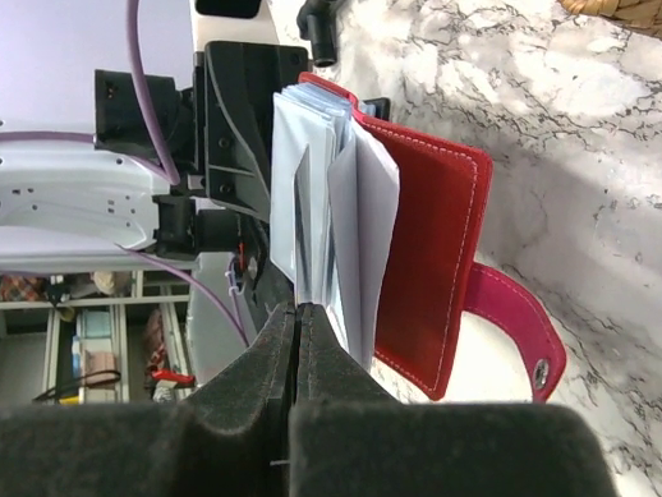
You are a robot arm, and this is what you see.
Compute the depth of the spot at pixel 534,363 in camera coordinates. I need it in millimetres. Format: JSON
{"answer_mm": 162}
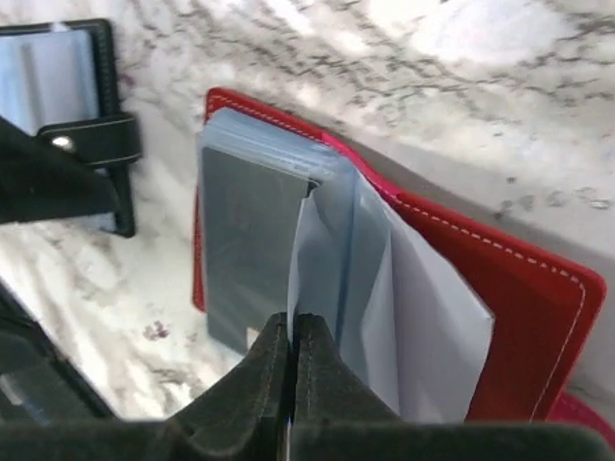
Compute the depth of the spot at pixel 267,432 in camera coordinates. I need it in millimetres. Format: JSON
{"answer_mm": 73}
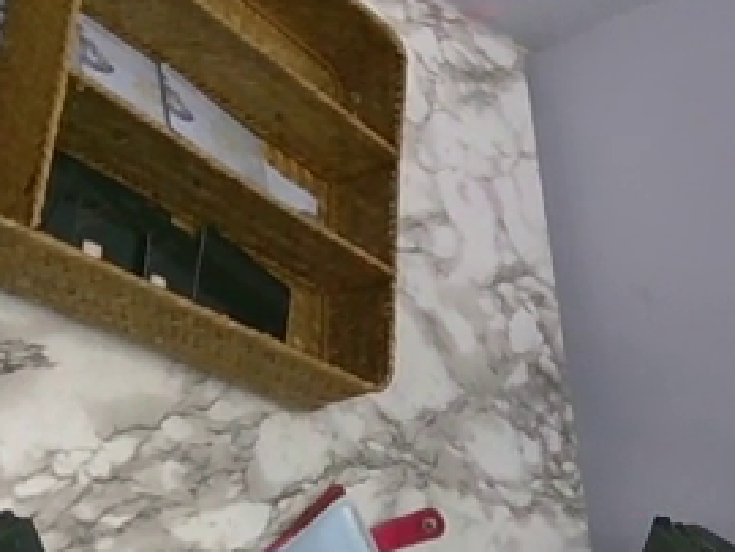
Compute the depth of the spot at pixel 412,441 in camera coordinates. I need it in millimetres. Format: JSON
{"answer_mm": 745}
